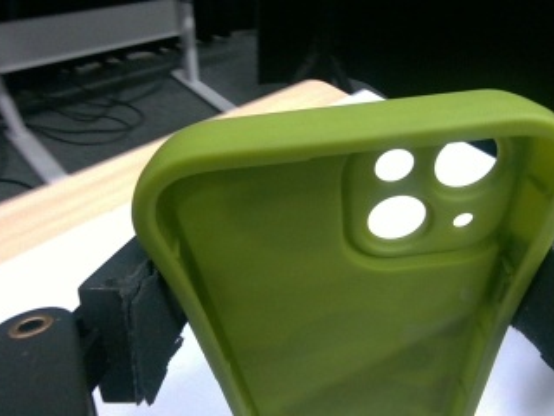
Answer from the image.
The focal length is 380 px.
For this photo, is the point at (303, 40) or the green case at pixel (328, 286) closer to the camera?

the green case at pixel (328, 286)

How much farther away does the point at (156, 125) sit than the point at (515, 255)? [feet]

5.0 feet

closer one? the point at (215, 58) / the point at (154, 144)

the point at (154, 144)

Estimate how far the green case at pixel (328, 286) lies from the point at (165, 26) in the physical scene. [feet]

6.0 feet

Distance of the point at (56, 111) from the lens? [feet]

5.3 feet

